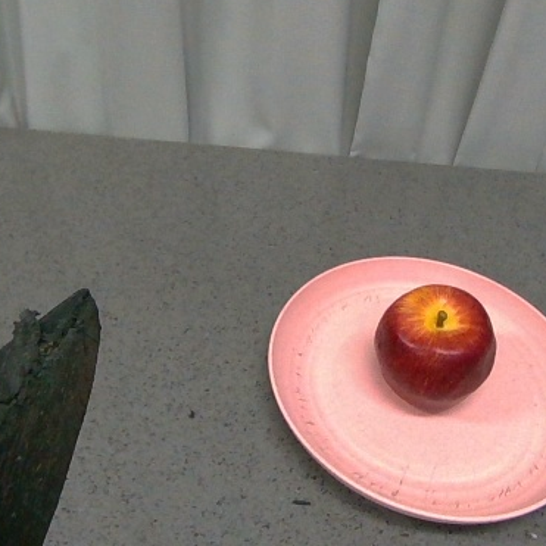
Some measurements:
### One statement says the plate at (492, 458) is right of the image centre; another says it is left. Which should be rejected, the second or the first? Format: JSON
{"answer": "the second"}

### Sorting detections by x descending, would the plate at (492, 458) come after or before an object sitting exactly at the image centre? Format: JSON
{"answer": "before"}

